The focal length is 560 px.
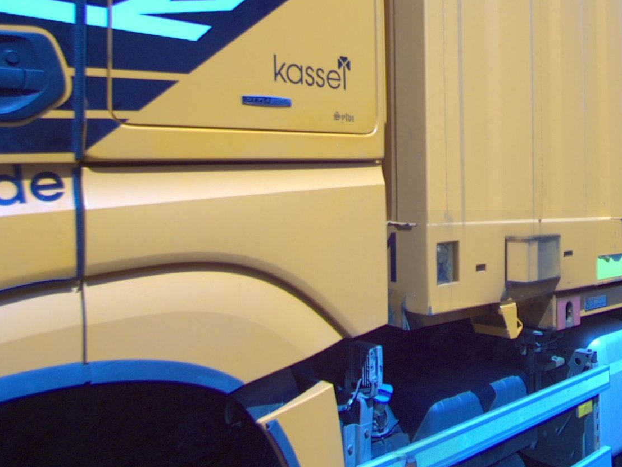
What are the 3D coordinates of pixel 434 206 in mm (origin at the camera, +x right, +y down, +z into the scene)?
(467, -98, 2063)

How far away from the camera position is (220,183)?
5.28ft

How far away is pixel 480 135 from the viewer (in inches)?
81.3

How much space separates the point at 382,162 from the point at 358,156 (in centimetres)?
13

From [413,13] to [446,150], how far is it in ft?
2.16

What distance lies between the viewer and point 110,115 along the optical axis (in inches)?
56.2

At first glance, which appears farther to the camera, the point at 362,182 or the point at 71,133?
the point at 362,182

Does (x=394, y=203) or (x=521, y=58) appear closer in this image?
(x=521, y=58)

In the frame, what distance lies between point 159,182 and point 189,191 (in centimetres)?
13

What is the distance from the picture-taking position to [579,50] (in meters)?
2.15

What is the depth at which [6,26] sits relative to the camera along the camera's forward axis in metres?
1.17

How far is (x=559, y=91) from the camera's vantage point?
1.73 metres

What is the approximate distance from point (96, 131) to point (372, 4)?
80 centimetres

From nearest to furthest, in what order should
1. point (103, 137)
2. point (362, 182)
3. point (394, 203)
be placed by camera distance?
point (103, 137)
point (362, 182)
point (394, 203)

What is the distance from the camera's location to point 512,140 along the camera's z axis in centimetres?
213

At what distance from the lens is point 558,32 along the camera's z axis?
1.81 meters

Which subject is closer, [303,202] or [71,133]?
[71,133]

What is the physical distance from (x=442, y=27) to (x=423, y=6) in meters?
0.10

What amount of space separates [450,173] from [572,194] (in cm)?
45

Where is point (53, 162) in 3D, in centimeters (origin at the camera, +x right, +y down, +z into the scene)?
(-55, -15, 128)

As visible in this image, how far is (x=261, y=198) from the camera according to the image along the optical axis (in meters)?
1.74

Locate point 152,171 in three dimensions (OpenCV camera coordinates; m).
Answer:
(-0.40, -0.15, 1.47)

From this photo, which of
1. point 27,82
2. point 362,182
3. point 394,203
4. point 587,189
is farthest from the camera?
point 587,189
